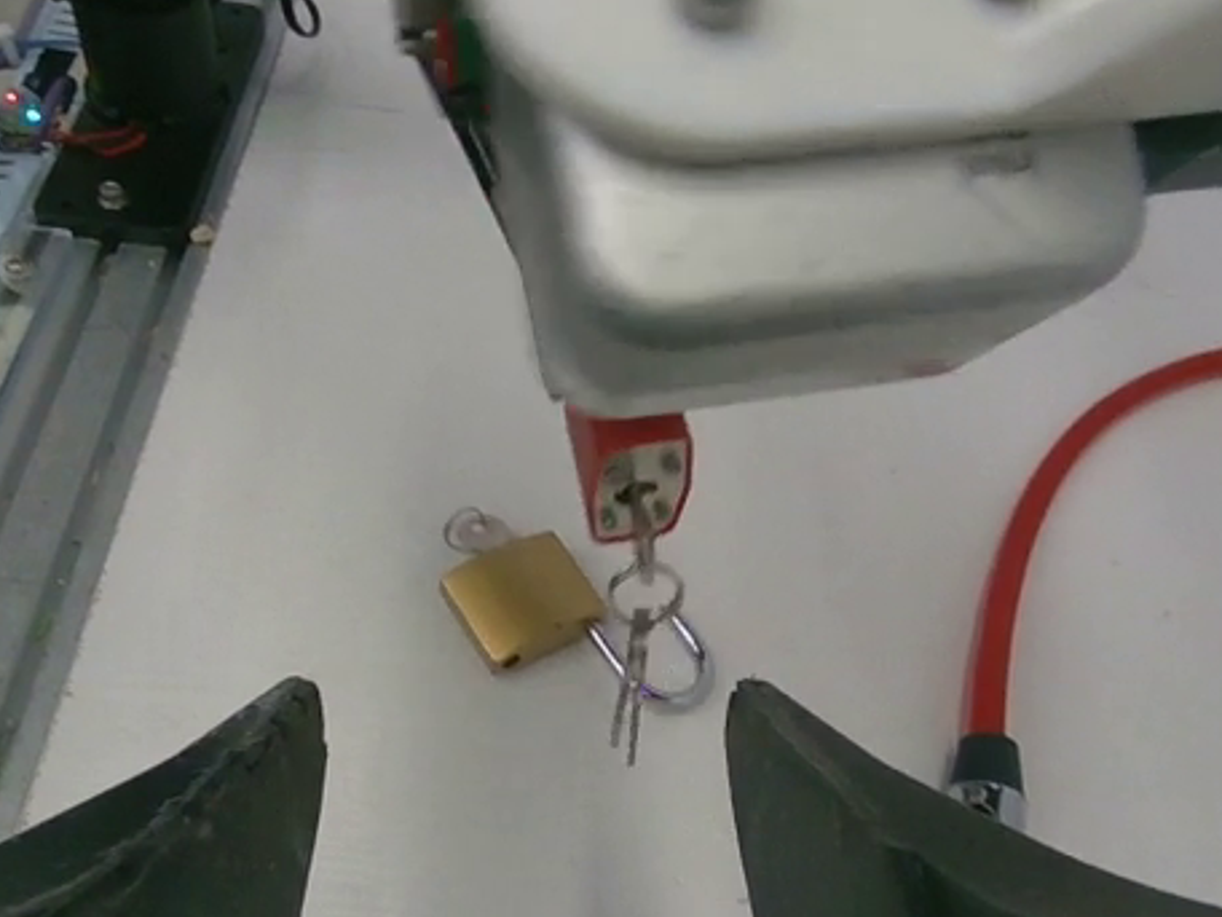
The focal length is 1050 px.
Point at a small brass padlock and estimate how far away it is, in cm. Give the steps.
Pixel: (523, 601)
Edge pixels: (491, 551), (558, 651)
Size in pixels = √((558 - 491)² + (651 - 551)²) = 120 px
True size ≈ 4.4 cm
Distance = focal length × true size / size in pixels = 1050 × 4.4 / 120 = 38.5 cm
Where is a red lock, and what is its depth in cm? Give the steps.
Pixel: (625, 457)
Edge pixels: (579, 477), (692, 458)
Size in pixels = √((692 - 579)² + (477 - 458)²) = 115 px
True size ≈ 2.1 cm
Distance = focal length × true size / size in pixels = 1050 × 2.1 / 115 = 19.2 cm
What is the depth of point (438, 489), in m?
0.41
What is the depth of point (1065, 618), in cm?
40.8
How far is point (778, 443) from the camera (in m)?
0.44
